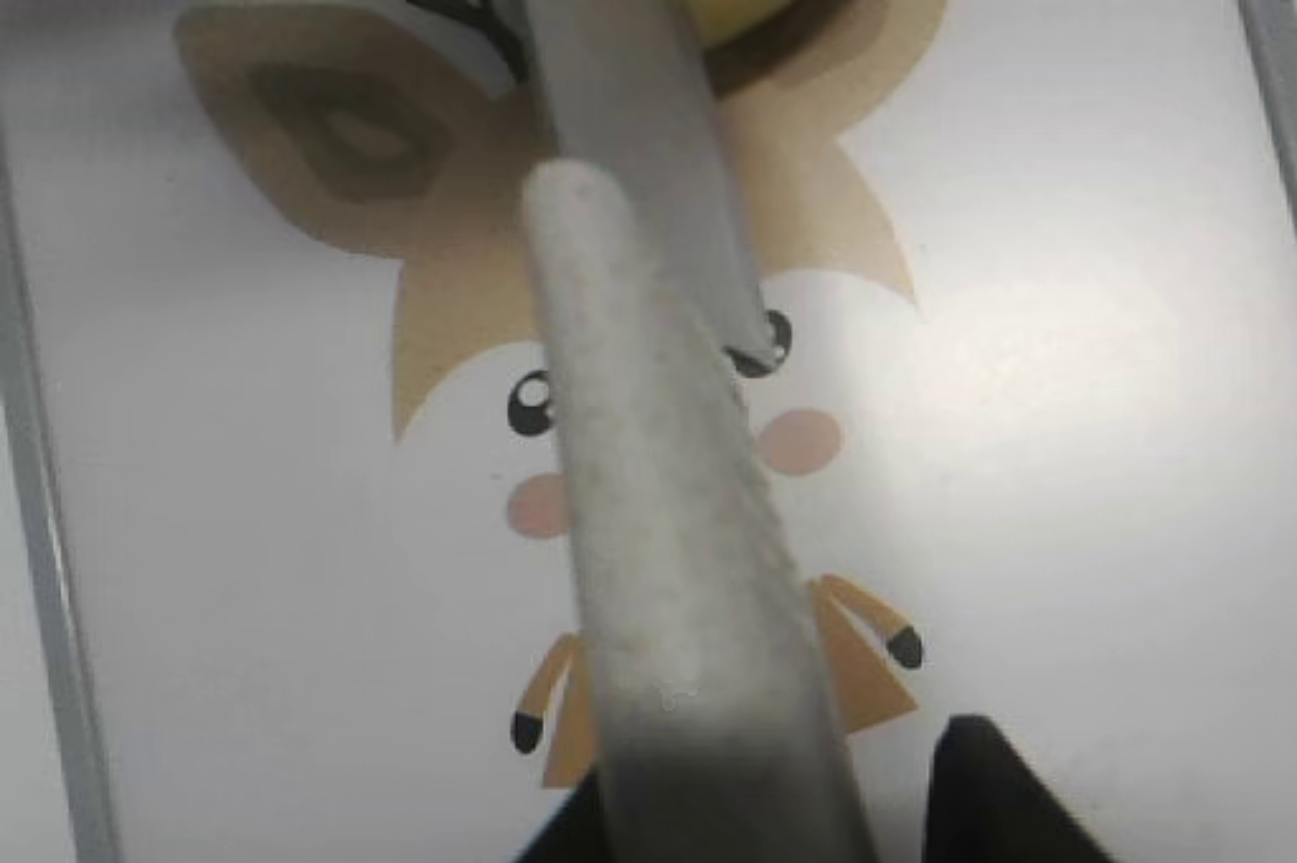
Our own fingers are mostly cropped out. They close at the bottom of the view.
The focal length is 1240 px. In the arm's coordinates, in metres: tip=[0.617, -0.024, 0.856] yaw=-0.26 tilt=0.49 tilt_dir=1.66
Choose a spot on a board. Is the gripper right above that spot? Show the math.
Board: pixel (1140, 384)
Where the gripper would land: (804, 823)
Error right in the picture ≈ 0.041 m
Error up in the picture ≈ 0.056 m
Picture right, in the arm's axes = (cos(yaw), sin(yaw)) = (cos(-0.26), sin(-0.26)) = (0.966, -0.257)
Picture up, in the arm's axes = (-sin(yaw), cos(yaw)) = (0.257, 0.966)
Move = error right · picture right + error up · picture up = 0.041 · (0.966, -0.257) + 0.056 · (0.257, 0.966) = (0.054, 0.044) m
Target = tip + move = (0.617, -0.024) + (0.054, 0.044) = (0.671, 0.020) m
Distance to move = √(0.054² + 0.044²) = 0.070 m
Lined up (within 0.02 m)? 0.070 ≥ 0.02, so no
